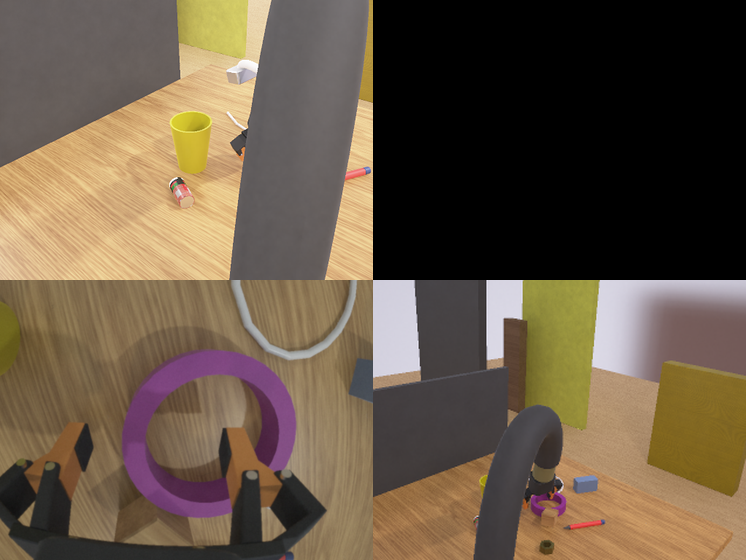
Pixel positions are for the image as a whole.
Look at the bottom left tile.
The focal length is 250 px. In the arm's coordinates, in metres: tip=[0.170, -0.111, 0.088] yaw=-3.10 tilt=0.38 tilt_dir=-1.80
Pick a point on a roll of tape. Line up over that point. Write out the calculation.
Roll of tape: at (170, 378)
Spot straight below the gripper: (153, 422)
Gap right in the image ≈ 0.007 m
Gap up in the image ≈ 0.031 m
Image right, in the arm's axes = (cos(yaw), sin(yaw)) = (cos(-3.10), sin(-3.10)) = (-0.999, -0.042)
Image up, in the arm's axes = (-sin(yaw), cos(yaw)) = (0.042, -0.999)
Move = gap right × image right + gap up × image up = 0.007 × (-0.999, -0.042) + 0.031 × (0.042, -0.999) = (-0.006, -0.031) m
Goal = tip + move = (0.170, -0.111) + (-0.006, -0.031) = (0.164, -0.142) m
Length of the move = √((-0.006)² + (-0.031)²) = 0.032 m
Lined up before moving (within 0.02 m)? 0.032 ≥ 0.02, so no
